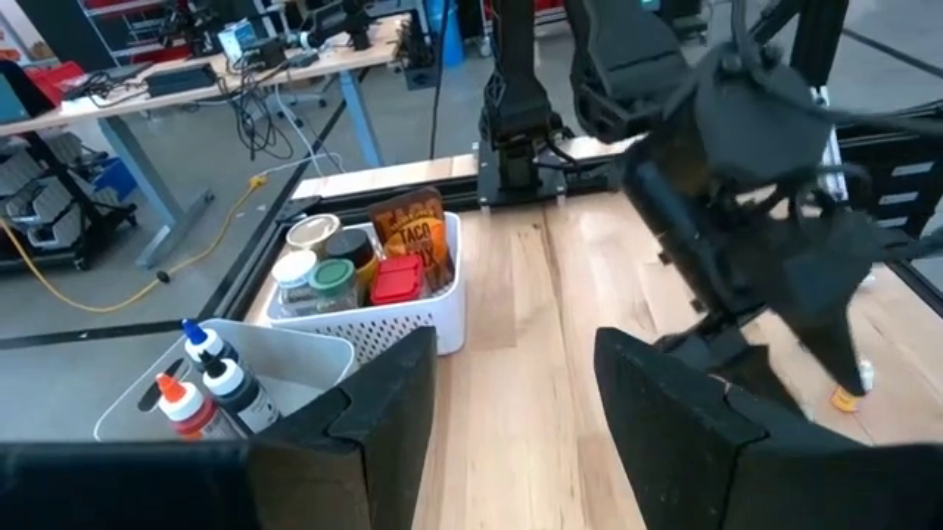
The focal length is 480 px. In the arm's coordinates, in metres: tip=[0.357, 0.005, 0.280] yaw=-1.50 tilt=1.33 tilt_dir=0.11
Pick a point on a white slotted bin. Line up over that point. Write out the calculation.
White slotted bin: at (372, 326)
Where the gripper would land: below the picture
Gap right in the picture: about -0.145 m
Gap up in the picture: about 0.264 m
Picture right, in the arm's axes = (cos(yaw), sin(yaw)) = (cos(-1.50), sin(-1.50)) = (0.071, -0.997)
Picture up, in the arm's axes = (-sin(yaw), cos(yaw)) = (0.997, 0.071)
Move = gap right * picture right + gap up * picture up = -0.145 * (0.071, -0.997) + 0.264 * (0.997, 0.071) = (0.253, 0.163) m
Target = tip + move = (0.357, 0.005) + (0.253, 0.163) = (0.610, 0.168) m
Length of the move = sqrt(0.253^2 + 0.163^2) = 0.301 m
Lined up already (within 0.02 m)? 0.301 >= 0.02, so no
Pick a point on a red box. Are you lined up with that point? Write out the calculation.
Red box: at (401, 273)
Where the gripper would land: below the picture
Gap right in the picture: about -0.115 m
Gap up in the picture: about 0.307 m
Picture right, in the arm's axes = (cos(yaw), sin(yaw)) = (cos(-1.50), sin(-1.50)) = (0.071, -0.997)
Picture up, in the arm's axes = (-sin(yaw), cos(yaw)) = (0.997, 0.071)
Move = gap right * picture right + gap up * picture up = -0.115 * (0.071, -0.997) + 0.307 * (0.997, 0.071) = (0.298, 0.136) m
Target = tip + move = (0.357, 0.005) + (0.298, 0.136) = (0.655, 0.141) m
Length of the move = sqrt(0.298^2 + 0.136^2) = 0.328 m
Lined up (within 0.02 m)? 0.328 >= 0.02, so no
